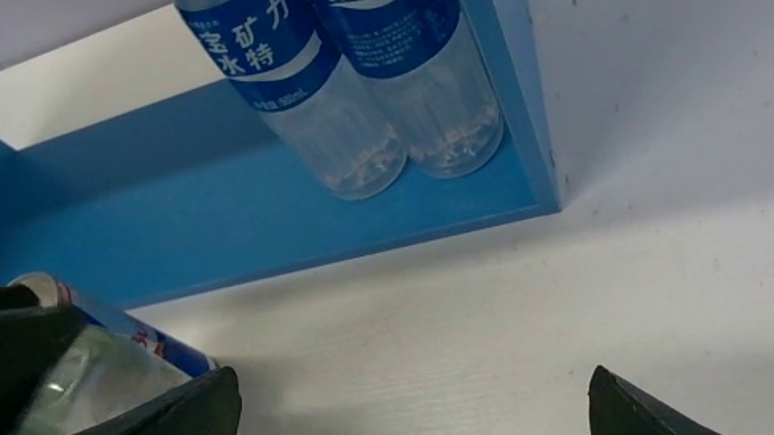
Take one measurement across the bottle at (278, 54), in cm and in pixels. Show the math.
Physical size ≈ 5.5 cm
Endpoints: (231, 82), (322, 29)
Size in pixels = √((322 - 231)² + (82 - 29)²) = 105 px
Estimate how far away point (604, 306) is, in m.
0.347
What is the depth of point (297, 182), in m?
0.453
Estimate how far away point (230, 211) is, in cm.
46.6
